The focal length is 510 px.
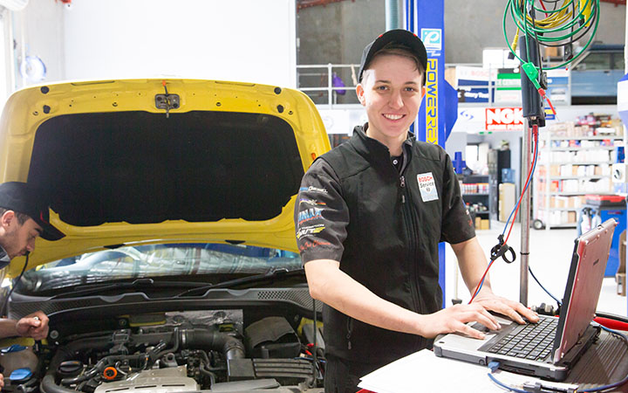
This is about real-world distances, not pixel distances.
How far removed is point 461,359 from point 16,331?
1610 mm

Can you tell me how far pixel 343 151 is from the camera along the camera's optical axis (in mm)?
1400

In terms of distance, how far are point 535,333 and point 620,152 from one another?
5.01 meters

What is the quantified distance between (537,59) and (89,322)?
6.24ft

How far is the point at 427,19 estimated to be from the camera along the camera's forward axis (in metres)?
3.15

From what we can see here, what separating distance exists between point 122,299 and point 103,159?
60cm

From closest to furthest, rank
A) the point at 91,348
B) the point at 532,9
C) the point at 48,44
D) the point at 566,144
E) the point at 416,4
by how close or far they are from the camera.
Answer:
the point at 532,9
the point at 91,348
the point at 416,4
the point at 48,44
the point at 566,144

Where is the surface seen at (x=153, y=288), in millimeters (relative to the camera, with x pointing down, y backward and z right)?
(386, -2123, -671)

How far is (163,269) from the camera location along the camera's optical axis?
2.29 meters

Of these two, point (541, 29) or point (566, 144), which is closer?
point (541, 29)

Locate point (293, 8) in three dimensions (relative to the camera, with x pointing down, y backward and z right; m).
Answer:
(-2.49, -6.71, -0.27)

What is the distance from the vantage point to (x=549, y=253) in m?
8.53

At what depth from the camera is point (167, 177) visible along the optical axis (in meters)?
2.26

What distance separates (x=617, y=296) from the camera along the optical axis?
18.3ft

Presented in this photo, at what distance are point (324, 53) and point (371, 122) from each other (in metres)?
14.7

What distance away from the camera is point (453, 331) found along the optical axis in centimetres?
111

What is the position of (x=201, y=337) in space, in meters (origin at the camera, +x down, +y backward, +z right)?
(0.56, -2.02, -0.45)

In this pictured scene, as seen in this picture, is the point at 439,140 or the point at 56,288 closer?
the point at 56,288

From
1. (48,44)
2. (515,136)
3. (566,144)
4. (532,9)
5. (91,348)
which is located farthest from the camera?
(515,136)

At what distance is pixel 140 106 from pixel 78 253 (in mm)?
831

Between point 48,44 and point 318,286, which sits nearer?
point 318,286

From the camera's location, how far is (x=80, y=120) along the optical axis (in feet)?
6.47

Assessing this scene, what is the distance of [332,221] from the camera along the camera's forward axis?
128cm
